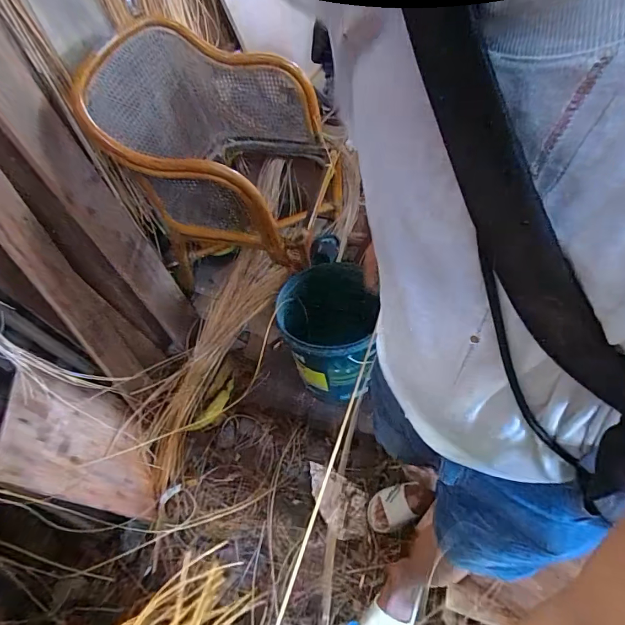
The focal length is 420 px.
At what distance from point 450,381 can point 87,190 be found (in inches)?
44.54

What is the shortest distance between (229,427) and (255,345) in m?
0.315

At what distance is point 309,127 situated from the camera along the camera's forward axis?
134.1 cm

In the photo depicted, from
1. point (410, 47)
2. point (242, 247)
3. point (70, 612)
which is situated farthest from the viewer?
point (242, 247)

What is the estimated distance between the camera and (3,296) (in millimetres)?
1015

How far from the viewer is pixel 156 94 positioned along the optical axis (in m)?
1.222

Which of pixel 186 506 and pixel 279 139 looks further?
pixel 279 139

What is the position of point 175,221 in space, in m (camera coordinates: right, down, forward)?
(-0.427, -0.282, 1.293)

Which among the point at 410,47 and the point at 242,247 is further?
the point at 242,247

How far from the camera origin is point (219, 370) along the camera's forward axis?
1445 millimetres

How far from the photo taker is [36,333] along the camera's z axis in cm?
119.0

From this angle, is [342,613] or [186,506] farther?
[186,506]

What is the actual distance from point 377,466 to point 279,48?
1.584m

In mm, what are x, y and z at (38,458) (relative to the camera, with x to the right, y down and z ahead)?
(-620, 331, 939)

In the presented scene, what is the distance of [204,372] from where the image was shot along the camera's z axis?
4.625ft

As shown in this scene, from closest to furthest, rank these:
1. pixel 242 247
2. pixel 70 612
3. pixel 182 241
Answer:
pixel 70 612 → pixel 182 241 → pixel 242 247

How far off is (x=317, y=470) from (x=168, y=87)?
124.8 centimetres

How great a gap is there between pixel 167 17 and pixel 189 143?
14.45 inches

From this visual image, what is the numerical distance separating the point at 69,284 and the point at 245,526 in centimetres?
79.6

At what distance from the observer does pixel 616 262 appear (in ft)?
0.489

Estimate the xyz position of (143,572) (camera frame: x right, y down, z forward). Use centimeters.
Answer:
(-44.6, 68.6, 109.6)

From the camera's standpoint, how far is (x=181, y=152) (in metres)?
1.313

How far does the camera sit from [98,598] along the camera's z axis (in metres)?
1.043
